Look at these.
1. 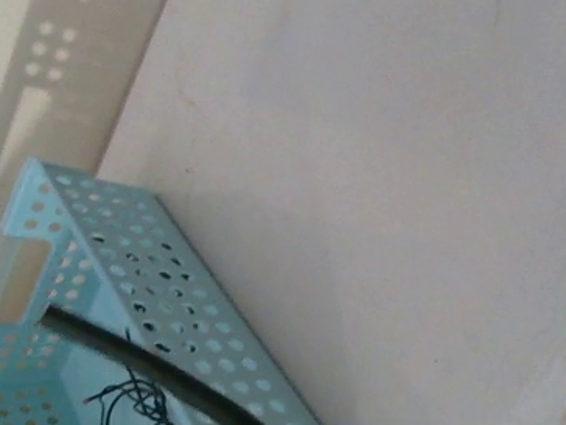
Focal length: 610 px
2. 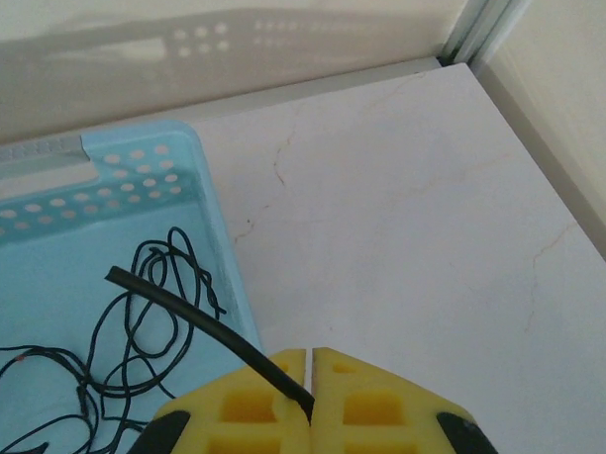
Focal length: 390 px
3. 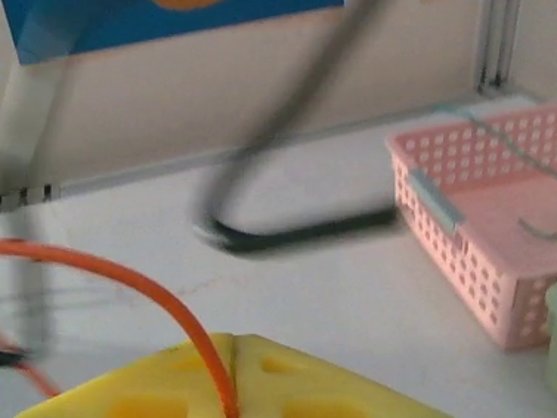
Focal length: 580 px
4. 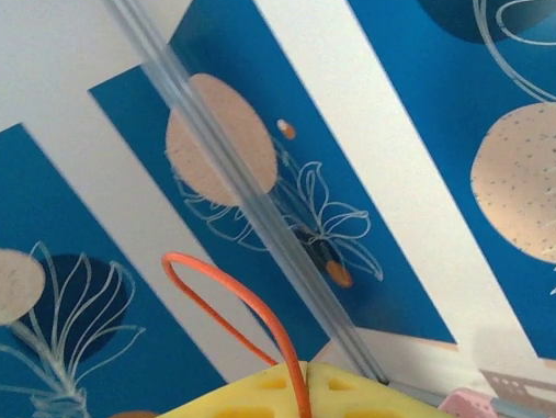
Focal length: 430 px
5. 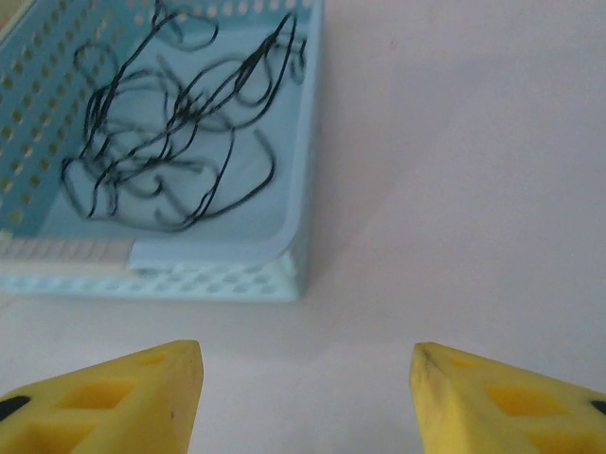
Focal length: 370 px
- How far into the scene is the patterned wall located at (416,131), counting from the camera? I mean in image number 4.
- 45.6 centimeters or so.
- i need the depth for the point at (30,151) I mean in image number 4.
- It's 65.5 centimeters away.
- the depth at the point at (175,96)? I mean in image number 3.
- It's roughly 73.3 centimeters from the lens.
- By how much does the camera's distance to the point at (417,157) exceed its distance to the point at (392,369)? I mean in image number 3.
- 13.0 centimeters behind.
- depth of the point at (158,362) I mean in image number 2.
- About 25.3 centimeters from the camera.
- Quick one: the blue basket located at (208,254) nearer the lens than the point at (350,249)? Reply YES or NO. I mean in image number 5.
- YES
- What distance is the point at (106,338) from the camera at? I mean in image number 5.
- That's 21.2 centimeters.
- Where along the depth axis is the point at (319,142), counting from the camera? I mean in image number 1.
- About 34.1 centimeters.
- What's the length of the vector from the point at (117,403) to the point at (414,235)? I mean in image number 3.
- Roughly 51.0 centimeters in a straight line.
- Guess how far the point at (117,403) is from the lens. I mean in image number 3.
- 7.2 centimeters.
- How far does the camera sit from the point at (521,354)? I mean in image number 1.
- 24.2 centimeters or so.
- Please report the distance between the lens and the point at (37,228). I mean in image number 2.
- It's 26.6 centimeters away.
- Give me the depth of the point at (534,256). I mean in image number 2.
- The depth is 32.7 centimeters.
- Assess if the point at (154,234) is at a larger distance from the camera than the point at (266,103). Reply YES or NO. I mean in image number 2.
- NO
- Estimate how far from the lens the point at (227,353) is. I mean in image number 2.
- Approximately 26.1 centimeters.
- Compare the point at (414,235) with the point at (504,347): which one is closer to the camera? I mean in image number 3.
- The point at (504,347) sits closer.
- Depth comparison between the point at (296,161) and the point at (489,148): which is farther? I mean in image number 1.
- The point at (296,161), I'd say.
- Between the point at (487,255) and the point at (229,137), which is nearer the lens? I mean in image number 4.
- The point at (487,255) is the nearer one.
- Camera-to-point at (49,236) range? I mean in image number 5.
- Close to 23.5 centimeters.
